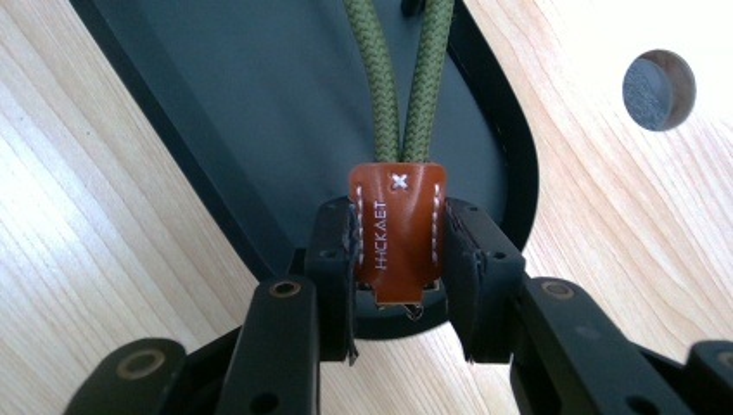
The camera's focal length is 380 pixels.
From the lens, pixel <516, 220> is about 201 millimeters away.
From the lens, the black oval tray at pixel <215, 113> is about 196 millimeters away.
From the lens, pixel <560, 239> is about 222 millimeters away.
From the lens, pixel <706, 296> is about 234 millimeters away.
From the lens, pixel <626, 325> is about 229 millimeters away.
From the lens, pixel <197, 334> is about 200 millimeters away.
